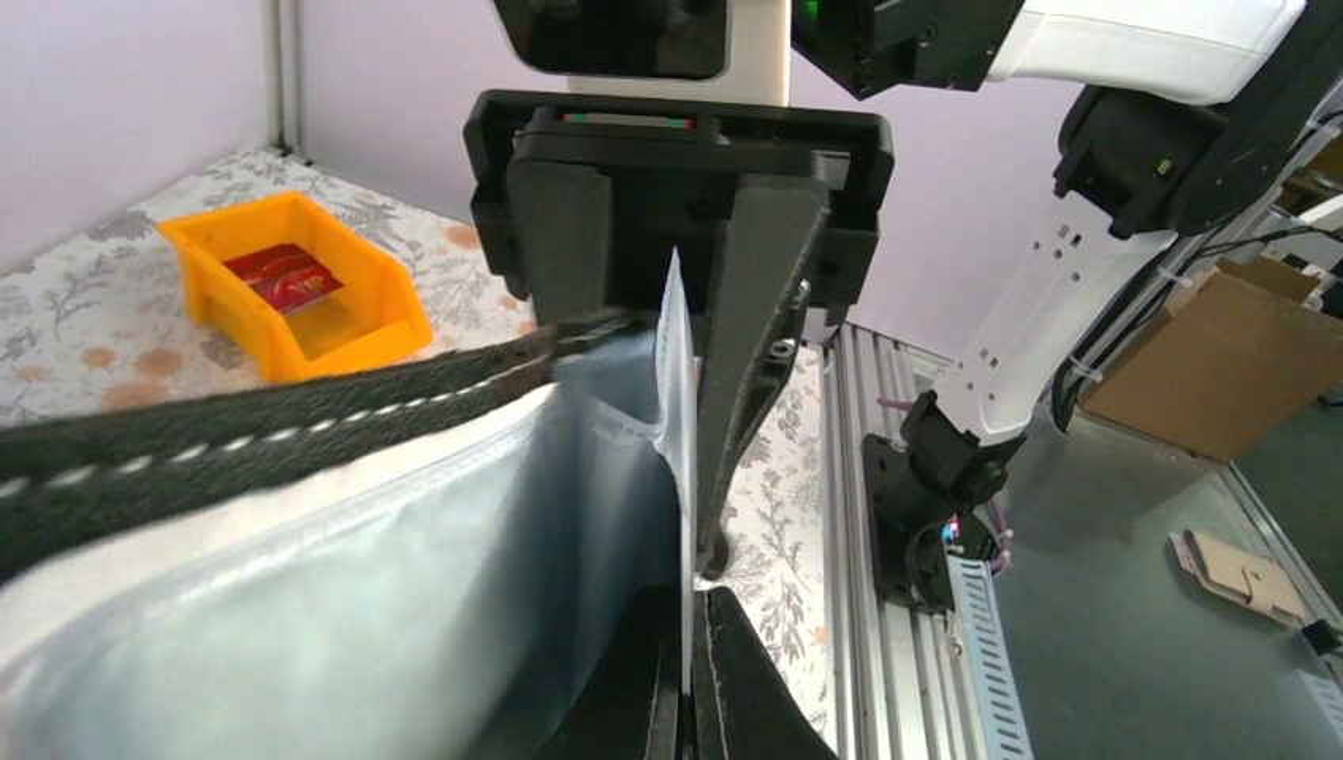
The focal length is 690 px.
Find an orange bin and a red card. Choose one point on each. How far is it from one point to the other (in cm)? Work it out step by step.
Orange bin: pixel (239, 230), depth ≈ 57.1 cm
Red card: pixel (282, 273), depth ≈ 58.6 cm
Offset across the image ≈ 4.4 cm
Depth offset = 58.6 − 57.1 = 1.5 cm
Straight-line distance = √(offset across the image² + depth offset²) = √(4.4² + 1.5²) = 4.6 cm
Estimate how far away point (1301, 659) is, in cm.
68.5
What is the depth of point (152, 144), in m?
0.64
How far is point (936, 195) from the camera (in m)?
0.77
